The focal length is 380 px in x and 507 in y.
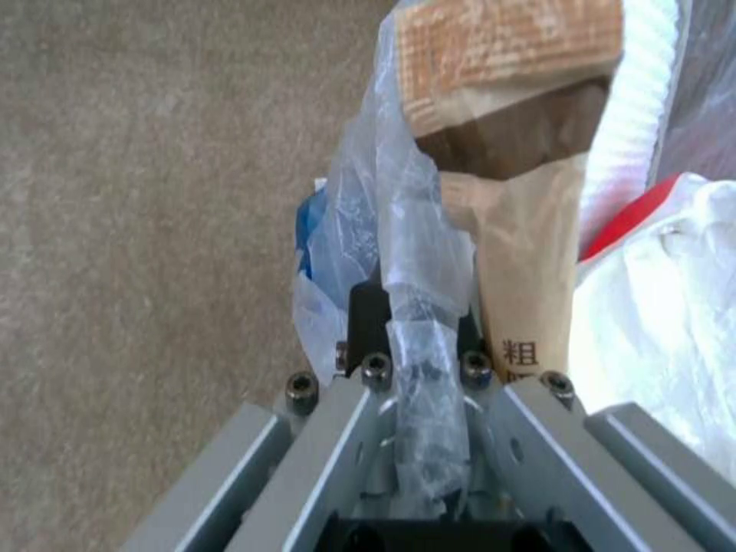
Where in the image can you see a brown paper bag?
(529, 252)

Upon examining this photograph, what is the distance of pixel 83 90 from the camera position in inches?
14.72

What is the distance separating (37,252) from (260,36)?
28.2cm

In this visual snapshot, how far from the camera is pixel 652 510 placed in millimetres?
61

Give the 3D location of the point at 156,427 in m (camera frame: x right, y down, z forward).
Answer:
(-0.183, 0.097, 0.322)

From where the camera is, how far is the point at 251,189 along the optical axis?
15.51 inches

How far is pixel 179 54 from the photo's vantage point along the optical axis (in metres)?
0.409

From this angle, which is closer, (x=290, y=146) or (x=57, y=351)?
(x=57, y=351)

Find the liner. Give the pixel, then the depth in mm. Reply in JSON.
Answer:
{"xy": [417, 338], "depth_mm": 105}

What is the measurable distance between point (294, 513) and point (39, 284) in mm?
381

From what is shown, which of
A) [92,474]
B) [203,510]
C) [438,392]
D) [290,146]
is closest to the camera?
[203,510]

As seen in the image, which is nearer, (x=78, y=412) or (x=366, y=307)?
(x=366, y=307)

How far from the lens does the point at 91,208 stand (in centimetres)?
35.0

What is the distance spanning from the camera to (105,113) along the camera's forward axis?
0.374 m

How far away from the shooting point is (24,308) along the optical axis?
31.8cm

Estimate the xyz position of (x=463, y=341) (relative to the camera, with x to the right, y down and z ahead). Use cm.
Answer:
(2.9, 1.4, 11.3)

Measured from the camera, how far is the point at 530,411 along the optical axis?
8.2 cm

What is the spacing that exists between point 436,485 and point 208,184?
360 mm

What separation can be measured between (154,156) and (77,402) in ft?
0.609
